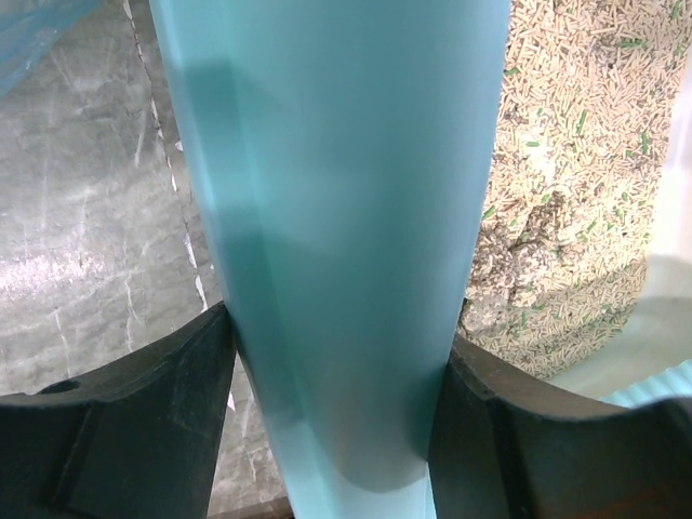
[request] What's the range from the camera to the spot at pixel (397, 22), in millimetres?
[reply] around 73 mm
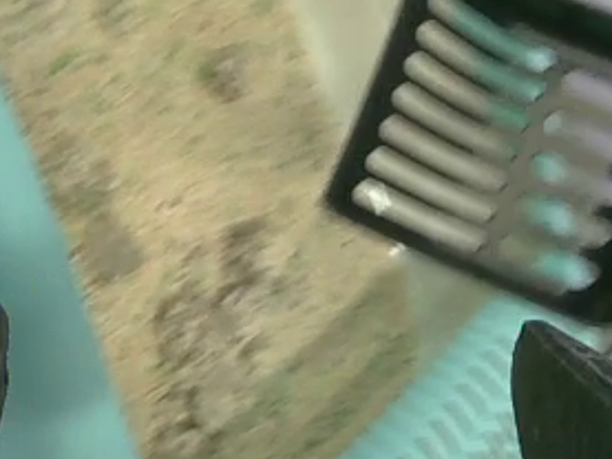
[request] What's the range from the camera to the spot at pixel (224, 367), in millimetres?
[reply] around 422 mm
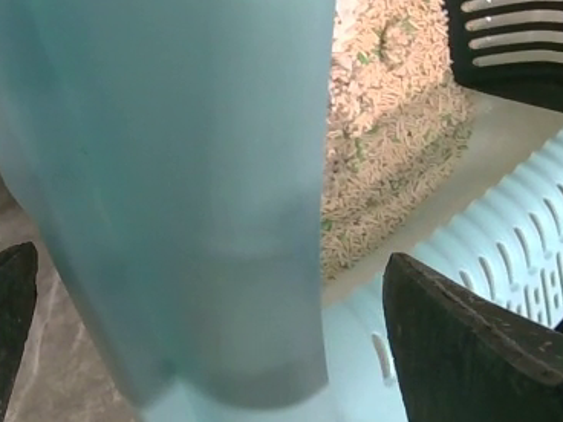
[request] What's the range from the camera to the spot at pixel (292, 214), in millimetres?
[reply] around 115 mm
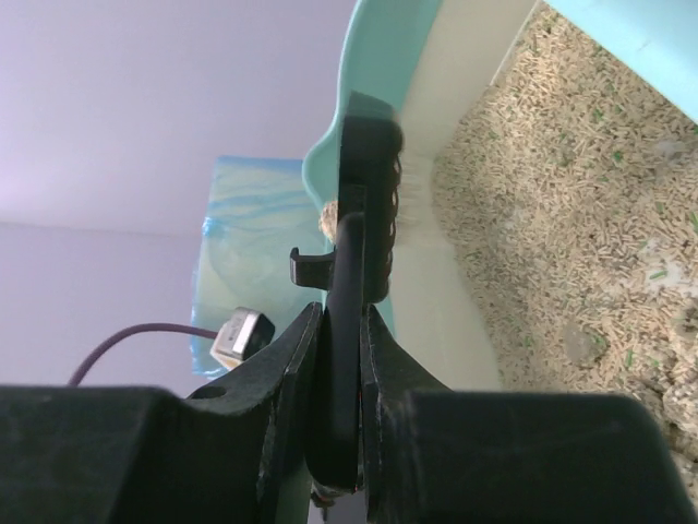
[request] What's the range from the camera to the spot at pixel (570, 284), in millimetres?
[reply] around 293 mm
